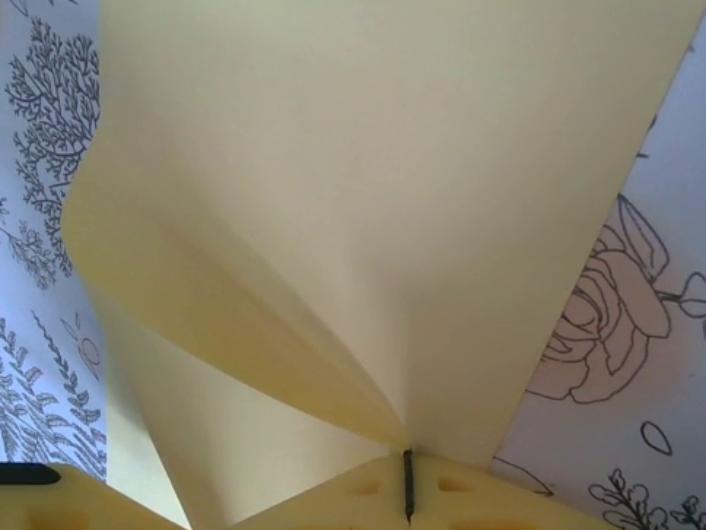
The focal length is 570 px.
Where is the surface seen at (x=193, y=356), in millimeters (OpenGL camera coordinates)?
(-33, -19, -122)

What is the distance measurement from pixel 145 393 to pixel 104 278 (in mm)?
29

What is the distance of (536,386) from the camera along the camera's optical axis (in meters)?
0.074

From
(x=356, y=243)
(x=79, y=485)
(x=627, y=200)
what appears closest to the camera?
(x=627, y=200)

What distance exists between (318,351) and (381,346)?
14 mm

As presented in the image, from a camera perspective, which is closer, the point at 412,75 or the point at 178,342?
the point at 412,75

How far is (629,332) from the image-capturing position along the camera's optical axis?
64 millimetres

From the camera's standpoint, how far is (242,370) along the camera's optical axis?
112mm

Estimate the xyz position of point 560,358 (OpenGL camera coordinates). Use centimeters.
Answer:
(2.7, -1.2, -7.1)

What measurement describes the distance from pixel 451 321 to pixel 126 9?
0.257 ft

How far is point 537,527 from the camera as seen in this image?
2.63 inches

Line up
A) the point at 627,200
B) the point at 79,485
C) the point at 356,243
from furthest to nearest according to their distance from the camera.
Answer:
the point at 79,485 > the point at 356,243 > the point at 627,200

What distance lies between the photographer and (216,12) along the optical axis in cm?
8.9

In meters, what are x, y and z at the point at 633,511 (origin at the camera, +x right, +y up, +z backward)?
(0.036, -0.032, -0.071)

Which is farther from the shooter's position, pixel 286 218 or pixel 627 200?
pixel 286 218

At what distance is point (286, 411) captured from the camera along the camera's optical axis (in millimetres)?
108

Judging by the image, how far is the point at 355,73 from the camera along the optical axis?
0.077 meters

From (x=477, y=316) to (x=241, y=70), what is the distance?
52 millimetres

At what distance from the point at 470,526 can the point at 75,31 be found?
0.112 metres

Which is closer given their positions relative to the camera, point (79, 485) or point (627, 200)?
point (627, 200)

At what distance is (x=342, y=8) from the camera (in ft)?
0.246

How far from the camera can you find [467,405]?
82 millimetres

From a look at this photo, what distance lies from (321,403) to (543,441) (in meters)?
0.040
